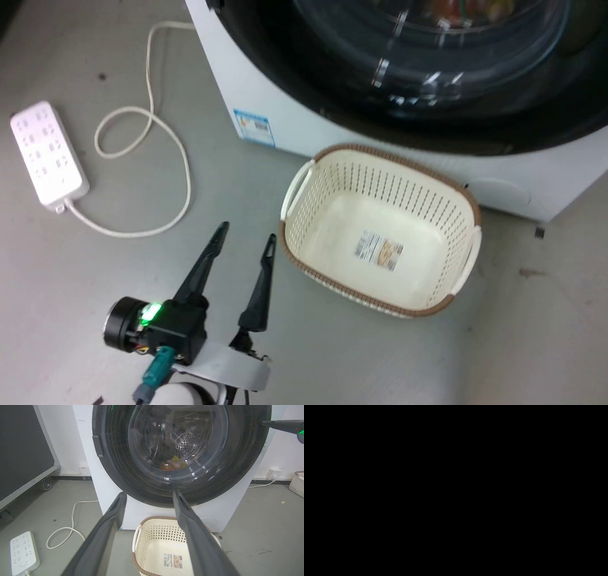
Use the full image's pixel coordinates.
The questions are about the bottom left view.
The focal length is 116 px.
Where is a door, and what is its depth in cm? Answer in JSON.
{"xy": [114, 464], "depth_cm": 37.7}
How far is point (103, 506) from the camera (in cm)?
52.0
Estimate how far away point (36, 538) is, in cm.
60.0
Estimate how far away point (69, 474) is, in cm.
108.3
